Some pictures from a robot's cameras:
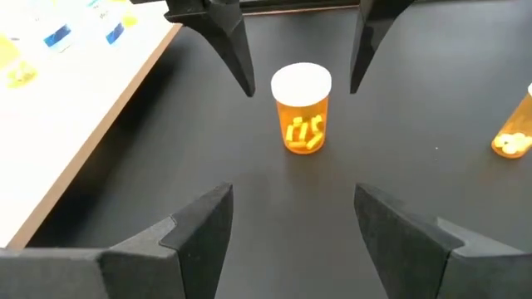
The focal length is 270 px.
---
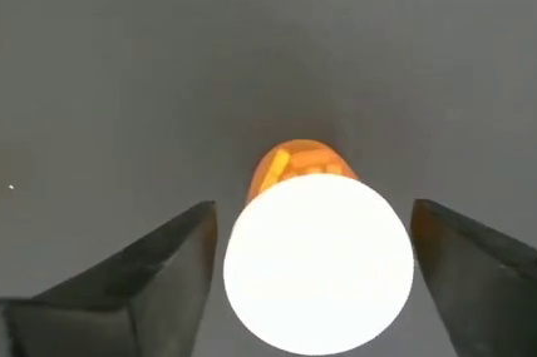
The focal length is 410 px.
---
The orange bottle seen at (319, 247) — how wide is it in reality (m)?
Best guess: 0.046m.
